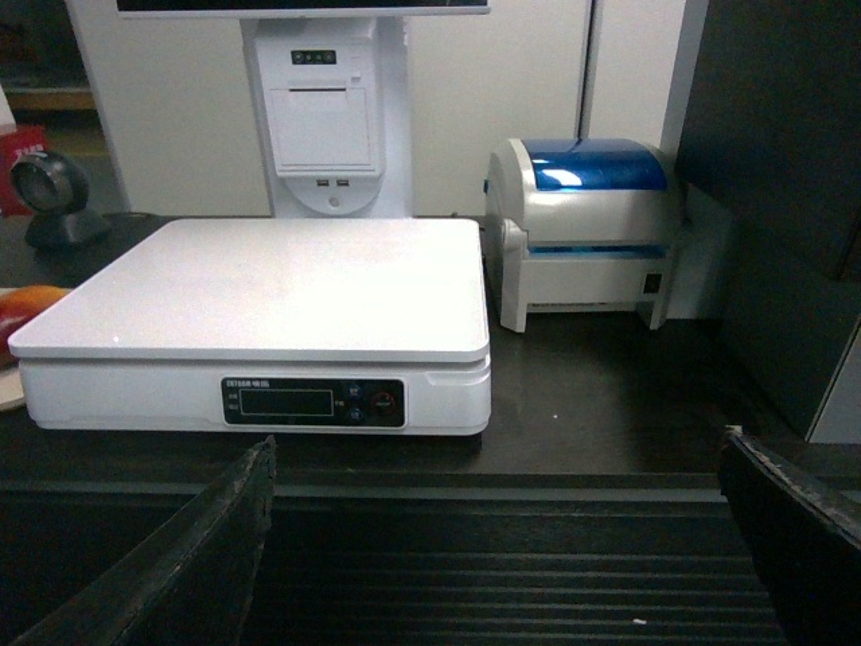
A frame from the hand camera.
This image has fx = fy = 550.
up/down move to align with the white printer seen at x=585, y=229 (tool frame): down: 3.9 inches
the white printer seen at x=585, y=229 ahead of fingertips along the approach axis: 16.4 inches
